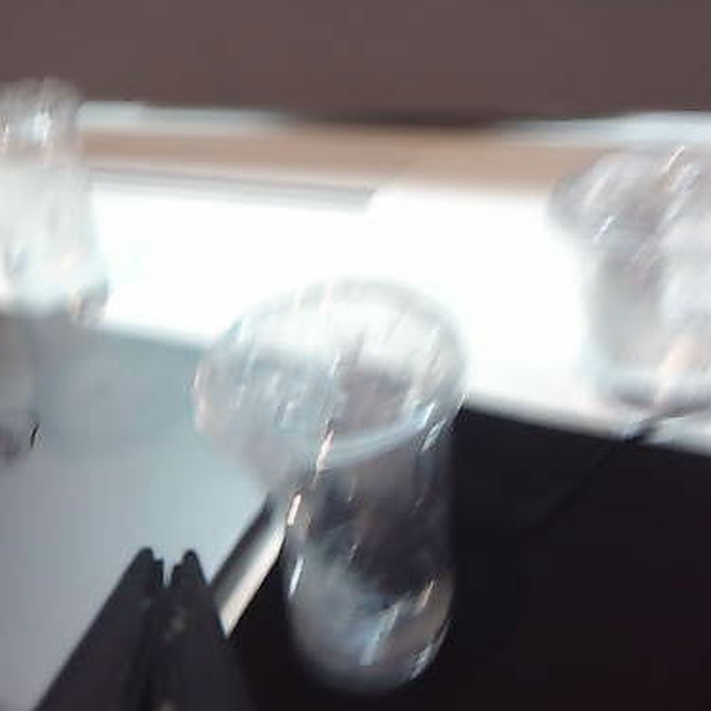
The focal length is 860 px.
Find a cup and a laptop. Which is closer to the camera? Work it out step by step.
Cup: pixel (328, 387), depth ~ 28.3 cm
Laptop: pixel (48, 458), depth ~ 45.0 cm
Compare the depths: 28.3 < 45.0
Answer: cup
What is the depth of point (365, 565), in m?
0.292
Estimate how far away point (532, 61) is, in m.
0.687
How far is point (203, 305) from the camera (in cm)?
59.0
